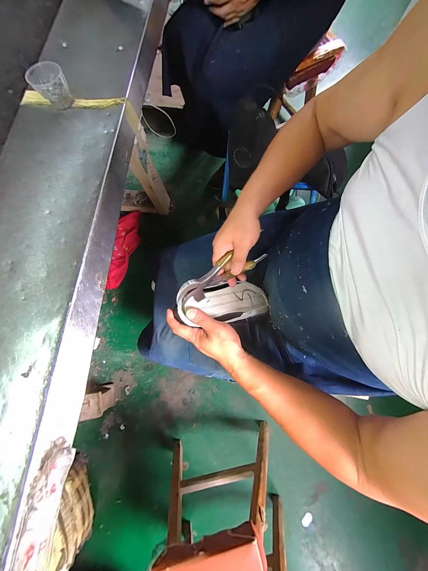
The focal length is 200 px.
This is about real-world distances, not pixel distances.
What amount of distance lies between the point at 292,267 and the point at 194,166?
1.130m

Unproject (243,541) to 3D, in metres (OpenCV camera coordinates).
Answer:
(0.064, 0.525, 0.446)

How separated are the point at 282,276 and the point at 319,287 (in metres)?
0.084

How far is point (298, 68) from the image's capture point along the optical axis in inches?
27.53

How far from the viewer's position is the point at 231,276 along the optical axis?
37.0 cm

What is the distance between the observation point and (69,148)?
399 mm

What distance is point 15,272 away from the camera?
1.184ft

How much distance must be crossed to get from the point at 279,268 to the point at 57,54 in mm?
695

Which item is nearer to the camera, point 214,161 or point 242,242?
point 242,242

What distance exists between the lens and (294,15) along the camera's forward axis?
568 millimetres

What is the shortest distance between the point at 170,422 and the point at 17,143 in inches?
42.16

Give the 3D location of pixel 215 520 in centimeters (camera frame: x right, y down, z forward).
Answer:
(1.0, 97.3, 89.9)

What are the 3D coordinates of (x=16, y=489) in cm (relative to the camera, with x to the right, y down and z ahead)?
(-27.8, 28.6, 31.6)

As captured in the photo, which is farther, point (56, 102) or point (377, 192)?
point (56, 102)

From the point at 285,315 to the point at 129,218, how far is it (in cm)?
99.1

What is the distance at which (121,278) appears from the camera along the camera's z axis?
3.558 ft

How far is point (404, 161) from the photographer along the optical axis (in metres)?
0.184

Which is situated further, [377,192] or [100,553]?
[100,553]

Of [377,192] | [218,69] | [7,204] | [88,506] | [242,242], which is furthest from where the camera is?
[88,506]

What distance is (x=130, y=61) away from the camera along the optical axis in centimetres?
43.5

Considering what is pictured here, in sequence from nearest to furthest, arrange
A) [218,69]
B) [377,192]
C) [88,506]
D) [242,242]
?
[377,192] < [242,242] < [218,69] < [88,506]

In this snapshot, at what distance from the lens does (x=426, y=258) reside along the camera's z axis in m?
0.169

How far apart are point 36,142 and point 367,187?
23.20 inches
